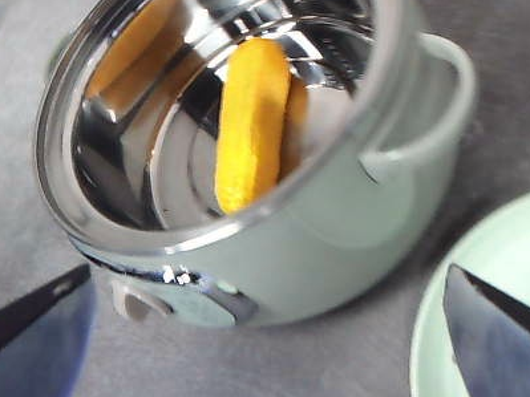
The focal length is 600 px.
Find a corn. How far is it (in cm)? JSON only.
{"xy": [250, 125], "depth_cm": 36.9}
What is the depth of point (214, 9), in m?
0.411
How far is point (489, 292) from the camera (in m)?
0.117
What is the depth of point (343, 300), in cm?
34.5
